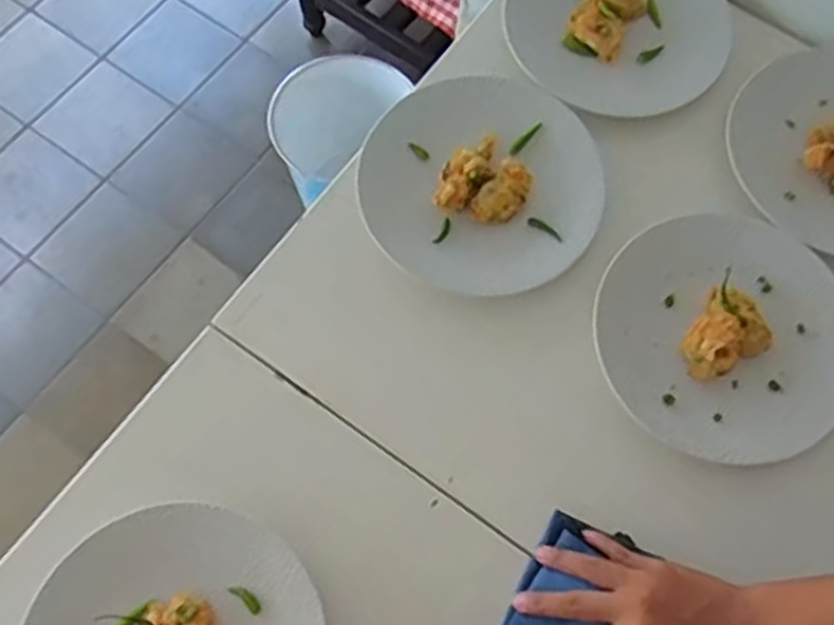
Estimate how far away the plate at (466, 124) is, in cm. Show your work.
Edge pixels: (356, 186), (606, 186)
Physical span ≈ 21.0 cm
Apparent span = 606 − 356 = 250 px
Focal length ≈ 820 px
Distance = focal length × physical span / apparent span = 820 × 21.0 / 250 = 68.9 cm
